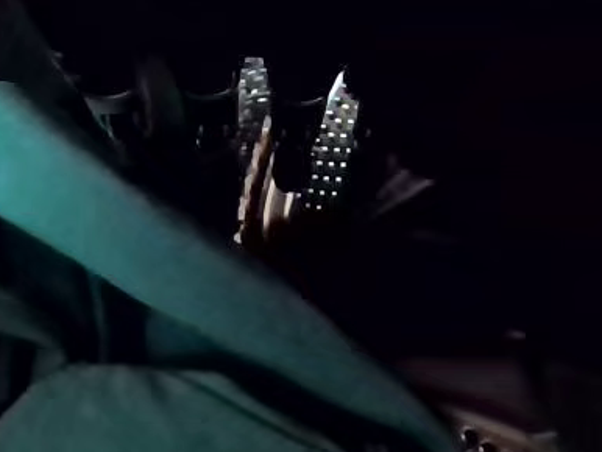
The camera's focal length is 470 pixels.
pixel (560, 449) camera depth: 7.0 cm
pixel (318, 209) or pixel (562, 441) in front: pixel (562, 441)
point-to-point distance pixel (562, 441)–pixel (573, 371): 1.1 cm
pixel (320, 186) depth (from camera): 8.8 cm
